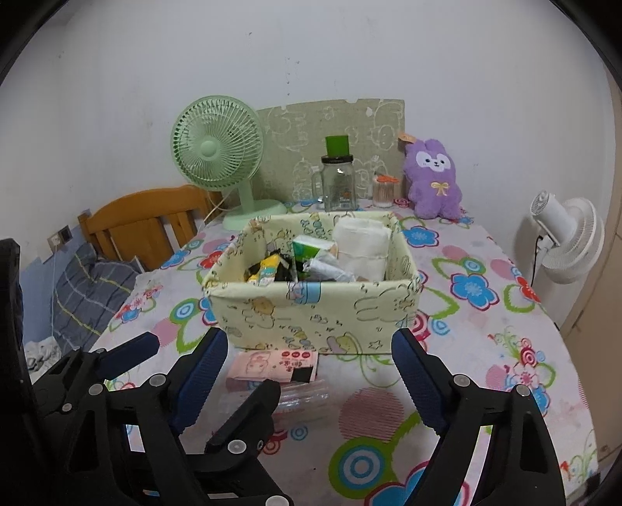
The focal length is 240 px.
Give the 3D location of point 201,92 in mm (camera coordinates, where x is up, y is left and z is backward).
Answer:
(519, 321, -521)

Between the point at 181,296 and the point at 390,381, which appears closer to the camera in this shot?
the point at 390,381

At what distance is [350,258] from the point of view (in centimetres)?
28.8

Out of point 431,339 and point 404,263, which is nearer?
point 404,263

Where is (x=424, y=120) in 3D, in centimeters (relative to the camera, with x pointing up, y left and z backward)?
(38.9, -30.5, -49.5)

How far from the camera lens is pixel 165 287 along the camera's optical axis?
0.387m

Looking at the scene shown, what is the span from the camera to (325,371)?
0.227 meters

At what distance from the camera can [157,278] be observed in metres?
0.420

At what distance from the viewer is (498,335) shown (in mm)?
214

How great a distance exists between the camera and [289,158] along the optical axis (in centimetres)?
62.1

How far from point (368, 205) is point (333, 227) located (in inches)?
12.79

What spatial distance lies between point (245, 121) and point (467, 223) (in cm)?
52.7

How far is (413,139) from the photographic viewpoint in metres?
0.515

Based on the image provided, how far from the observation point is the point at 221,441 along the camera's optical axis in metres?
0.066

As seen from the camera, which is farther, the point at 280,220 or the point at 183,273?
the point at 183,273

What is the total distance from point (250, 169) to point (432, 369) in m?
0.489

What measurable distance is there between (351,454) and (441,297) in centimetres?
22.8
